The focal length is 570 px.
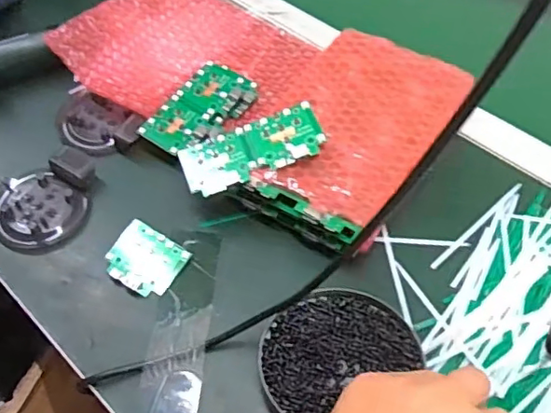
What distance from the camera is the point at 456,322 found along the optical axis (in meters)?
0.438

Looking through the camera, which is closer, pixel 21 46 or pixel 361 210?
pixel 361 210

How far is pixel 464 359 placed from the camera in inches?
16.51

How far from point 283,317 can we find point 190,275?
0.089 metres

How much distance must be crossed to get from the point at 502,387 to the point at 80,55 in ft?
1.508

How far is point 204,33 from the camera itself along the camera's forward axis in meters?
0.627

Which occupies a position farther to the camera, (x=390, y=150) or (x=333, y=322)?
(x=390, y=150)

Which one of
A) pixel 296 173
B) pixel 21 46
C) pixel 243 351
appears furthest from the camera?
pixel 21 46

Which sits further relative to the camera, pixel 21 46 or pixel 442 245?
pixel 21 46

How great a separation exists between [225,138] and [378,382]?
251 mm

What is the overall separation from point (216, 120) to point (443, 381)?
32.4 cm

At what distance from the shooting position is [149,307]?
1.446 feet

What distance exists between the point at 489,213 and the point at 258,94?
24.1 cm

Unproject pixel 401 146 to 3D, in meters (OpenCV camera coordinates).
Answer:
(0.100, -0.047, 0.488)

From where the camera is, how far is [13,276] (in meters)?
0.454

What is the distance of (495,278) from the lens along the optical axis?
46.5 cm

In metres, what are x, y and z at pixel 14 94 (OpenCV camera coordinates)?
(-0.275, -0.118, 0.581)

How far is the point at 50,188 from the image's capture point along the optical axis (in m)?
0.505

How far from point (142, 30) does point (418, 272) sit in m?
0.373

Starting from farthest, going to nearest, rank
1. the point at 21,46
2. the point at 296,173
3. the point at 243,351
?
the point at 21,46 > the point at 296,173 > the point at 243,351

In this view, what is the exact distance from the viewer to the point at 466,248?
48.3 cm

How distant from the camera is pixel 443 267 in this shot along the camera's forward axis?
0.471 metres

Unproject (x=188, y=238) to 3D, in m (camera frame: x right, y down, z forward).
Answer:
(-0.076, 0.028, 0.485)
